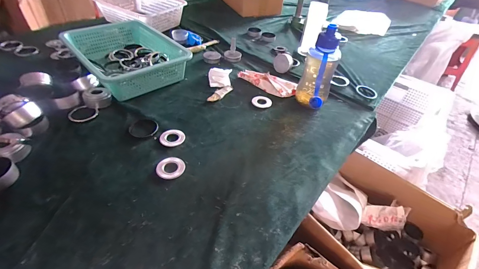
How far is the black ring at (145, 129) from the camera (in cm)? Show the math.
Edge pixels: (128, 129), (158, 128)
Actual size ≈ 7.6 cm
Size in the image = √((158 − 128)² + (129 − 128)²) = 30 px
Focal length ≈ 250 px
Distance = focal length × actual size ÷ size in the image = 250 × 7.6 ÷ 30 = 63.3 cm
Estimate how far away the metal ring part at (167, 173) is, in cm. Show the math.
Edge pixels: (155, 168), (185, 168)
Actual size ≈ 6.5 cm
Size in the image = 185 − 155 = 30 px
Distance = focal length × actual size ÷ size in the image = 250 × 6.5 ÷ 30 = 54.2 cm
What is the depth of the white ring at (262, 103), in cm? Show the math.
Edge pixels: (251, 100), (272, 103)
Actual size ≈ 6.4 cm
Size in the image = √((272 − 251)² + (103 − 100)²) = 21 px
Distance = focal length × actual size ÷ size in the image = 250 × 6.4 ÷ 21 = 76.2 cm
